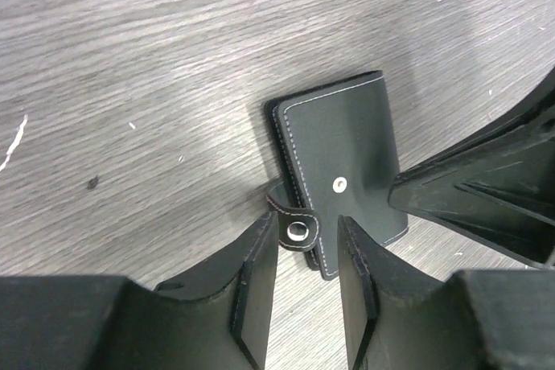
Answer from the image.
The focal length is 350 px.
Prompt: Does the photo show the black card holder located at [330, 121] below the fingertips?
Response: no

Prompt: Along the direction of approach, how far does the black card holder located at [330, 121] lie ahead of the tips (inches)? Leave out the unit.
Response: 2.4

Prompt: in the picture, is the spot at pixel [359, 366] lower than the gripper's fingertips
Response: yes

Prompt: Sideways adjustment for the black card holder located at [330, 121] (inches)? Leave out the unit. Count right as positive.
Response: 0.5

